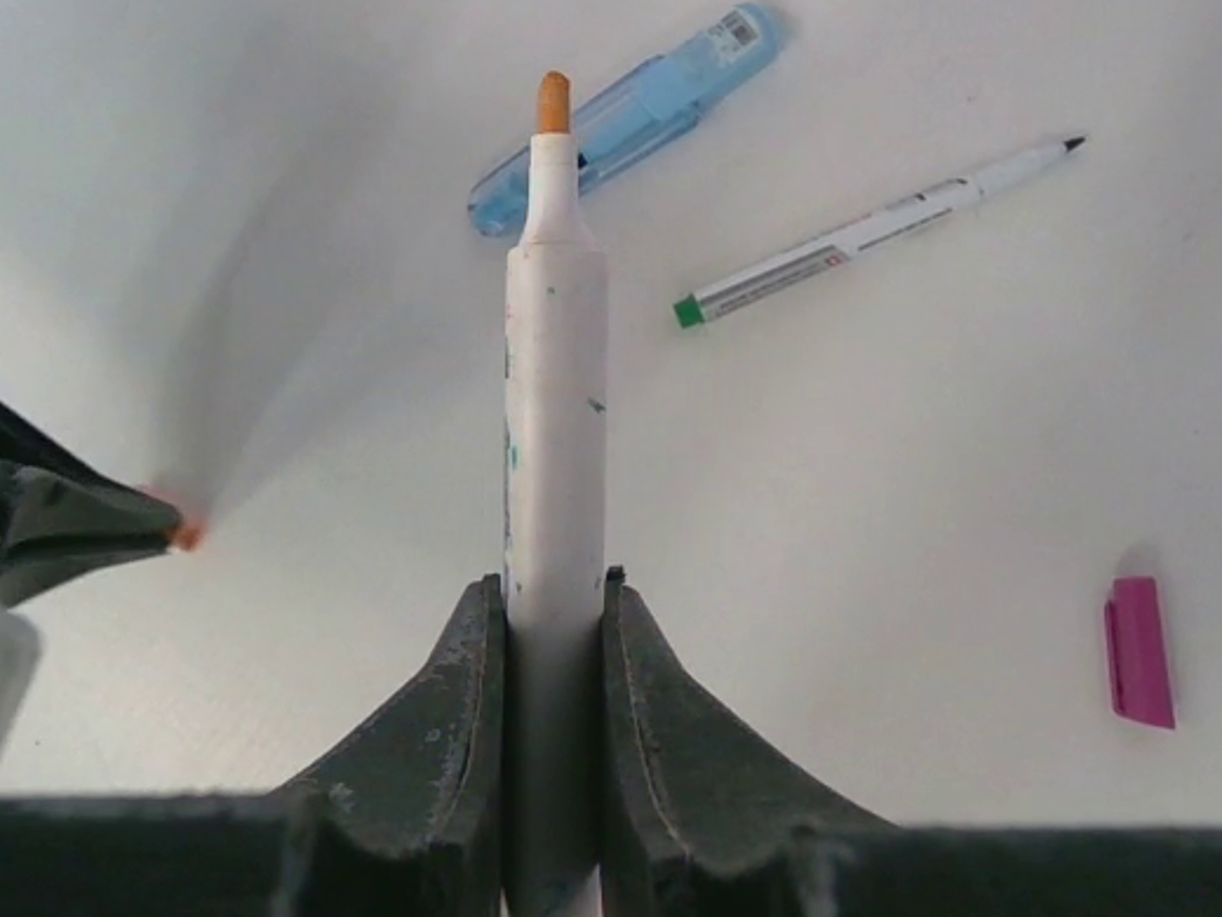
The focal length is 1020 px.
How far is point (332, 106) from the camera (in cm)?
37.0
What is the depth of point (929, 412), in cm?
30.9
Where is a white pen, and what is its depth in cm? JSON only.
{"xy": [924, 208], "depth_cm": 31.3}
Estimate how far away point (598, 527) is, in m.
0.121
